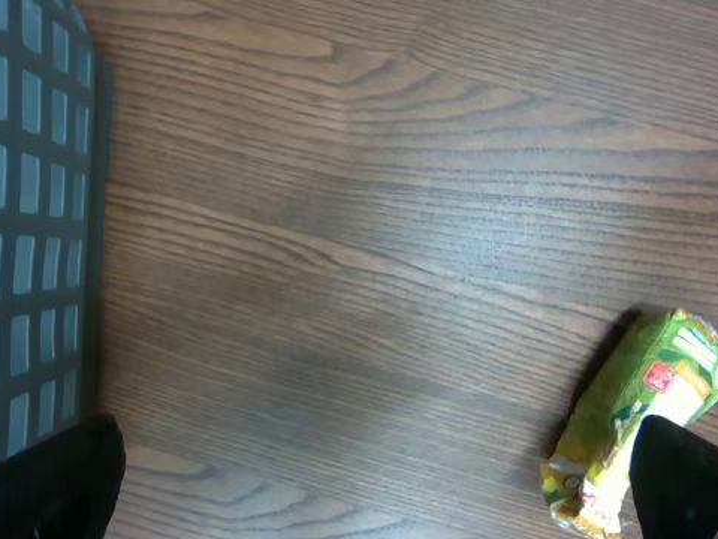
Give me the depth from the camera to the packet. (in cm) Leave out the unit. 26.4
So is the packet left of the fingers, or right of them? right
